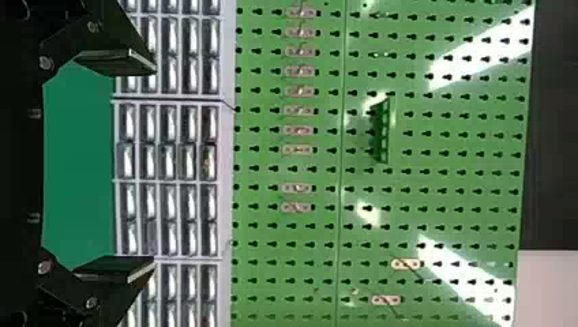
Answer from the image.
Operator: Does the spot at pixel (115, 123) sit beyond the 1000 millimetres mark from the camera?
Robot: No.
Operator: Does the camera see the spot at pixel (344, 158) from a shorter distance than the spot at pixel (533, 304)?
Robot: Yes.
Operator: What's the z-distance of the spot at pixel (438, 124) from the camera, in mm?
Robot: About 766 millimetres.
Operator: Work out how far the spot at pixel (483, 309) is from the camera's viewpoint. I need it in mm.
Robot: About 794 millimetres.
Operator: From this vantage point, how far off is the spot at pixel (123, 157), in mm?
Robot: About 589 millimetres.
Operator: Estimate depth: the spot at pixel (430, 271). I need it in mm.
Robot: About 786 millimetres.
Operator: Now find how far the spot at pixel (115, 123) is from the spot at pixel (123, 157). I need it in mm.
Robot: About 72 millimetres.
